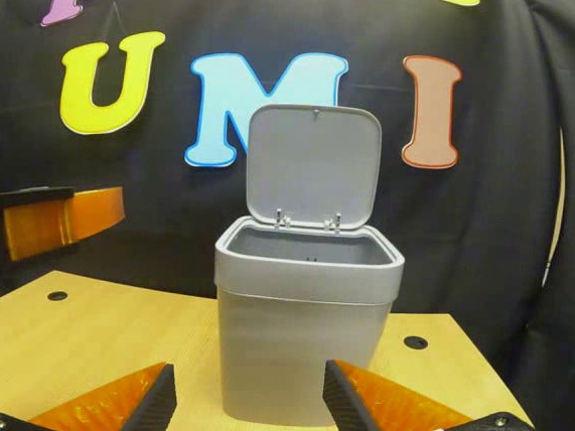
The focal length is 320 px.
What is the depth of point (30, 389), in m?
0.338
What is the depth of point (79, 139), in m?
0.673
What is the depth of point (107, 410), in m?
0.091
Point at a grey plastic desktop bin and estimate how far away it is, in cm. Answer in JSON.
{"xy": [306, 265], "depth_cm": 27.4}
